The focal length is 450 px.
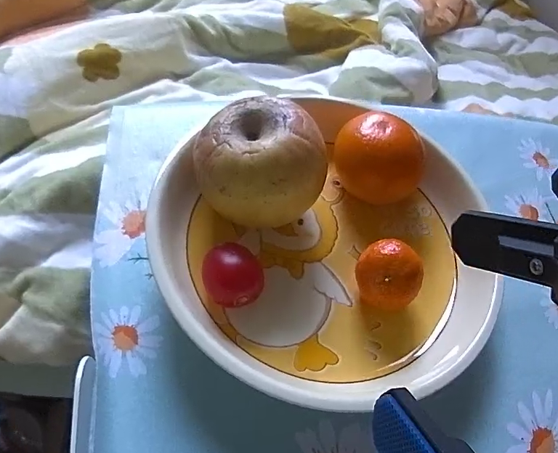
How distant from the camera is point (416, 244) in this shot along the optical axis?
26.7 cm

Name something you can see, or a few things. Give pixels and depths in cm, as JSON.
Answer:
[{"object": "red cherry tomato", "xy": [232, 274], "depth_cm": 21.3}, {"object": "brownish apple", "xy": [259, 163], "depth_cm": 21.0}, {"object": "flowered duvet", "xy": [45, 71], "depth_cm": 54.7}, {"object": "small mandarin", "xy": [390, 274], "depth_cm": 22.2}]

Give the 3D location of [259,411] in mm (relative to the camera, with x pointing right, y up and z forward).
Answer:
(-7, -89, 205)

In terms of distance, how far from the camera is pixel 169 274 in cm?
20.1

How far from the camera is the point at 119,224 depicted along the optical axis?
0.255 m

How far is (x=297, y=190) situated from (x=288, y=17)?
55.3 cm

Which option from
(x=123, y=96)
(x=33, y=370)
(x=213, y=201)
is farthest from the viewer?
(x=123, y=96)

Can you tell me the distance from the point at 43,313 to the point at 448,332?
36.0cm

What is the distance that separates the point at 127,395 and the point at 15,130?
0.479m

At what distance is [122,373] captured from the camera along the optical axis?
0.203m

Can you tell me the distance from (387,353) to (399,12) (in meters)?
0.685

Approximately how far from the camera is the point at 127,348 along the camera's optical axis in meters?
0.212

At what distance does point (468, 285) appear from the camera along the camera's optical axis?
24.3 cm

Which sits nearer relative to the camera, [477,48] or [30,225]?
[30,225]

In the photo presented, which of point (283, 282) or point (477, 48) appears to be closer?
point (283, 282)

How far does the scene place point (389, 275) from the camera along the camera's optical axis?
0.728 ft

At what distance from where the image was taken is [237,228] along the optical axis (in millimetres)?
256

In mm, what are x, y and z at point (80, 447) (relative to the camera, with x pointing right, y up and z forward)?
(-84, -97, 165)
